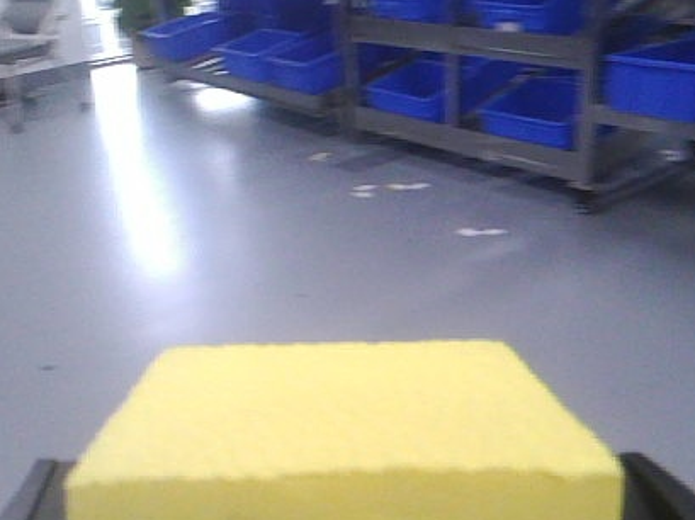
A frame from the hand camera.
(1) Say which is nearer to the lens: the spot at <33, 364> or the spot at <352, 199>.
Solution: spot at <33, 364>
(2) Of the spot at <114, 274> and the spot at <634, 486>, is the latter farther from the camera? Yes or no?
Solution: No.
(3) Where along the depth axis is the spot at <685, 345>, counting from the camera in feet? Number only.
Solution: 6.6
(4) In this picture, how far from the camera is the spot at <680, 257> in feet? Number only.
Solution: 8.0
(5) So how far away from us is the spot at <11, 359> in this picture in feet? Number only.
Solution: 7.8
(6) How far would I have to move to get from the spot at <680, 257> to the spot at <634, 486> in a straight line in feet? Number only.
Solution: 8.3
